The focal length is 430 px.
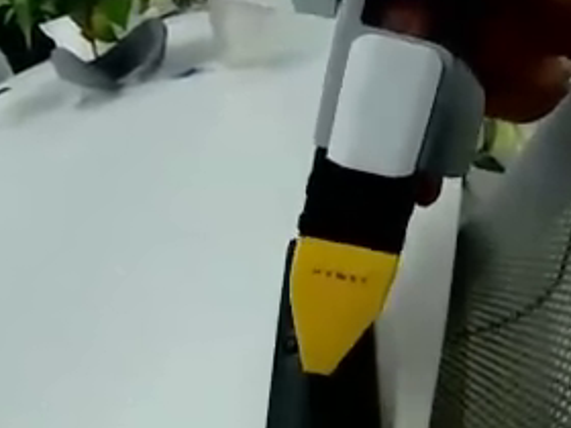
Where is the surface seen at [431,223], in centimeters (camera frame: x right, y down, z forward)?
(8.4, 0.4, 24.0)

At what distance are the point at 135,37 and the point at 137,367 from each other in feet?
1.844

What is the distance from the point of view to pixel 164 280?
215 mm

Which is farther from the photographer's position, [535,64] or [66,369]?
[66,369]

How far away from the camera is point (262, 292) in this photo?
7.93 inches

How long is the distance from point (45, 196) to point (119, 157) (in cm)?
7.3

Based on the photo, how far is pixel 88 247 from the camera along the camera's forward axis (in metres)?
0.247

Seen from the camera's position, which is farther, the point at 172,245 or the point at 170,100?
the point at 170,100

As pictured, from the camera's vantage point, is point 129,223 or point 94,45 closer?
point 129,223

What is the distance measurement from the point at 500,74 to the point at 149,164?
0.281 m

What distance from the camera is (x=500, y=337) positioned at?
0.519 feet

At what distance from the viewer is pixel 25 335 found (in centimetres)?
18.8

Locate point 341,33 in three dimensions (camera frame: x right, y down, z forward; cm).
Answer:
(1.1, -4.1, 9.0)

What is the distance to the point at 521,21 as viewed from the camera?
98 mm

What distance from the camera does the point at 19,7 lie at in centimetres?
50.9

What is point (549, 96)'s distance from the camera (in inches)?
4.62

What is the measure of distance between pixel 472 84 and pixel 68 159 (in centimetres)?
37.3
